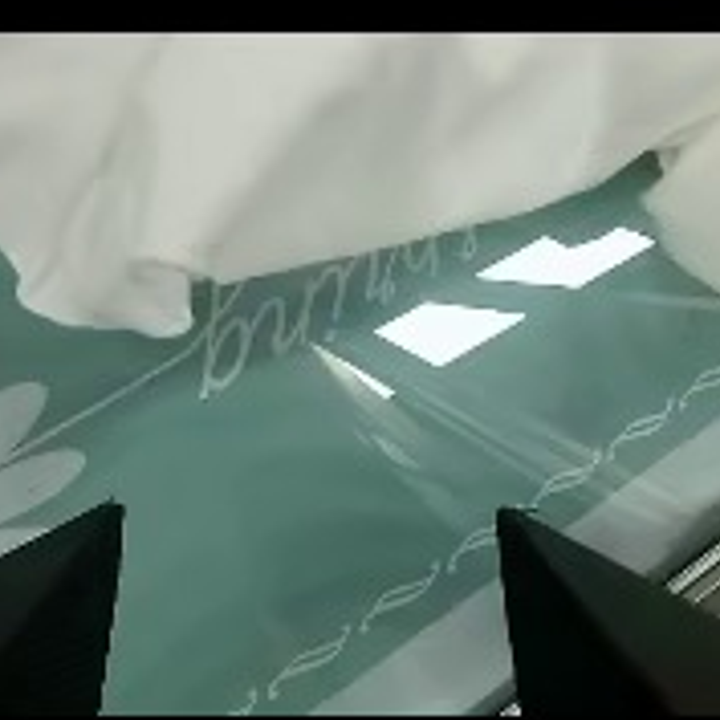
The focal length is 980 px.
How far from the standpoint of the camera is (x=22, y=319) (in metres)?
0.224

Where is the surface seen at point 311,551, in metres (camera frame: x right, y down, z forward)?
(-0.014, 0.057, 0.288)

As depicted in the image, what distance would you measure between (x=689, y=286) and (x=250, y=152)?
172 millimetres

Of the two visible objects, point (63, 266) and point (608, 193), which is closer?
point (63, 266)

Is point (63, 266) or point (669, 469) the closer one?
point (63, 266)

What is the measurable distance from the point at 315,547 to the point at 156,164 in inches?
4.80

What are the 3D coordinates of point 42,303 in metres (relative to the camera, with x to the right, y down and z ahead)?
(-0.074, -0.013, 0.226)

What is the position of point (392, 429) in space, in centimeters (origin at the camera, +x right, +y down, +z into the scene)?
(1.0, 2.1, 29.1)

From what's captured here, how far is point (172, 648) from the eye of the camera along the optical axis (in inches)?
10.73

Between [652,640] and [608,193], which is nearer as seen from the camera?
[652,640]

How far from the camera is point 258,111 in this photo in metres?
0.241

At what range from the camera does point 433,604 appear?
321mm

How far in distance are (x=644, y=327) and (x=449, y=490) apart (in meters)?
0.089

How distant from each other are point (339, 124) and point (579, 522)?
0.172m

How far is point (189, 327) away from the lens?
9.72 inches

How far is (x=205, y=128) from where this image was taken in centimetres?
23.5

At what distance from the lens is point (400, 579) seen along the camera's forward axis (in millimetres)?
311

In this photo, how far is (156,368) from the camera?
0.806ft

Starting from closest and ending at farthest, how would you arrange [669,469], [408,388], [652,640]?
[652,640] → [408,388] → [669,469]

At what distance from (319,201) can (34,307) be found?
3.06 inches

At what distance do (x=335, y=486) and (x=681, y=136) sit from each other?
15.6 centimetres

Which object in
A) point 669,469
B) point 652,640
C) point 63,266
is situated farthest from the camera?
point 669,469

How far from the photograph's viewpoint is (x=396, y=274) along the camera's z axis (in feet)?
0.904
